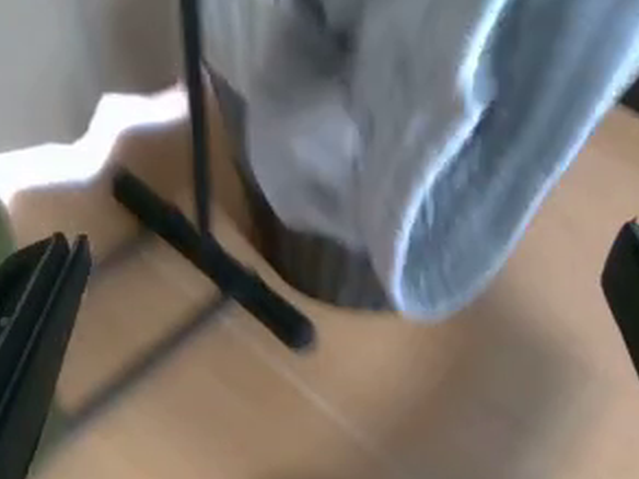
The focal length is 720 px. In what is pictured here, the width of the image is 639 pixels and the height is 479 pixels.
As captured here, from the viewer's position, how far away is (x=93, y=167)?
1.008 meters

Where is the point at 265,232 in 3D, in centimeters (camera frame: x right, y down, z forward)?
(-7.4, -0.9, 97.5)

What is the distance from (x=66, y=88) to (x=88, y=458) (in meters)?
0.454

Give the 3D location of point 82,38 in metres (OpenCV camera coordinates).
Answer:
(-0.287, -0.243, 0.865)

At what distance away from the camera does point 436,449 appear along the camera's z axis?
2.852 ft

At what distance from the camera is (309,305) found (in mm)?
972

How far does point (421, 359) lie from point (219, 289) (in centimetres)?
28.5

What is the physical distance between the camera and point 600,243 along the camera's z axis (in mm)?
1109

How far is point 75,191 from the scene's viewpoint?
100.9 centimetres

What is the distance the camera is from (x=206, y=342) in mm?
910

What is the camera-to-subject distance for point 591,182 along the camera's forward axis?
3.892ft

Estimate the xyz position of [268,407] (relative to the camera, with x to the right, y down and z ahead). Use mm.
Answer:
(-64, 209, 871)

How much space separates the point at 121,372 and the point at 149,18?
452mm

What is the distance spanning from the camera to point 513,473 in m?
0.864

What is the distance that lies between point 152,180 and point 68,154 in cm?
12.2

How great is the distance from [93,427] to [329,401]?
28.9 cm

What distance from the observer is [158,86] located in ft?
3.328

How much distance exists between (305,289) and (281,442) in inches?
8.66
